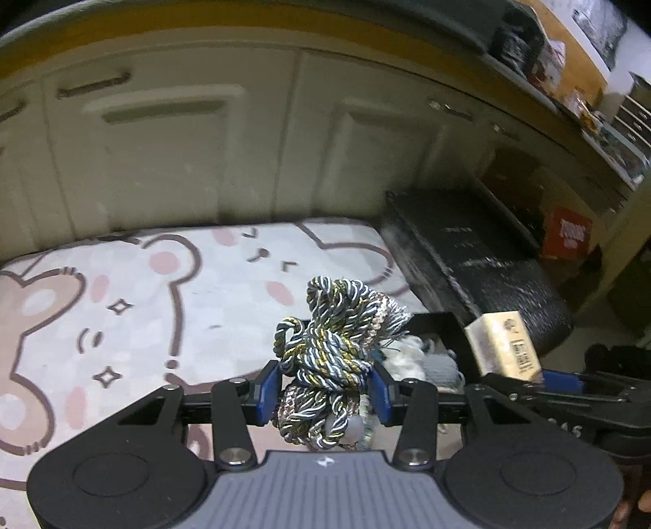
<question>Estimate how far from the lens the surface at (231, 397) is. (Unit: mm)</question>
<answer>80 millimeters.</answer>
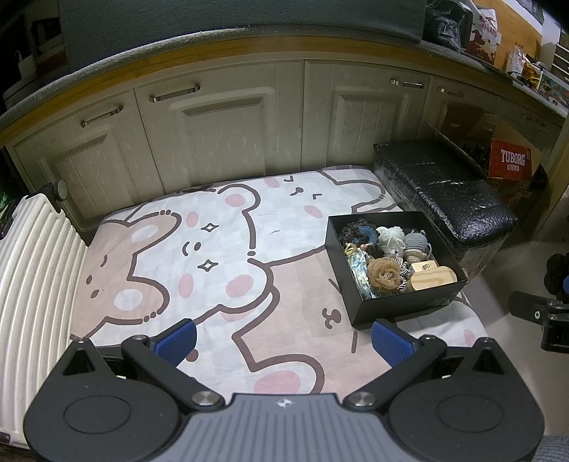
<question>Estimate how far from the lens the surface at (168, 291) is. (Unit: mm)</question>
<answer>344 millimeters.</answer>
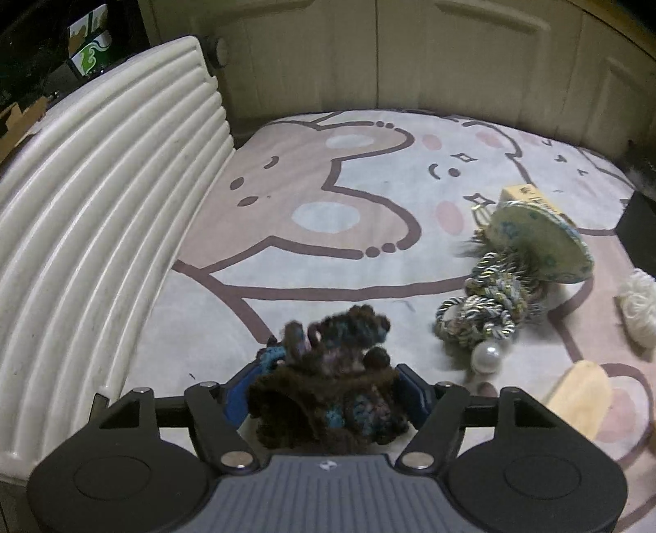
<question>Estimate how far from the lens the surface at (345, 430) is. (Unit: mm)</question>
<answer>93 millimeters.</answer>
